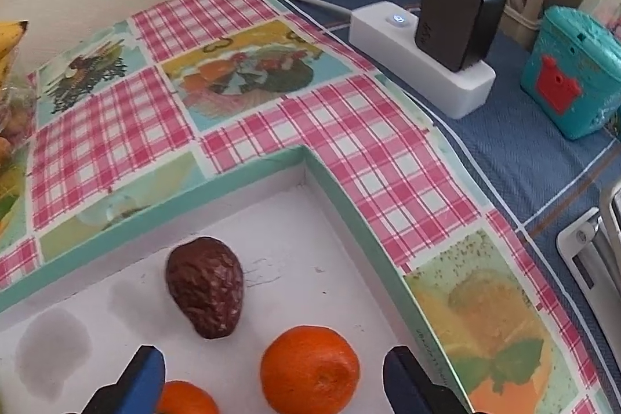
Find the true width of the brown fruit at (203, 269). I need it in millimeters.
31
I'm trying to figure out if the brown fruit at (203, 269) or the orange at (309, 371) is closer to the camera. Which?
orange
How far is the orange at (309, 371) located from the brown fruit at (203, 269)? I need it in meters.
0.059
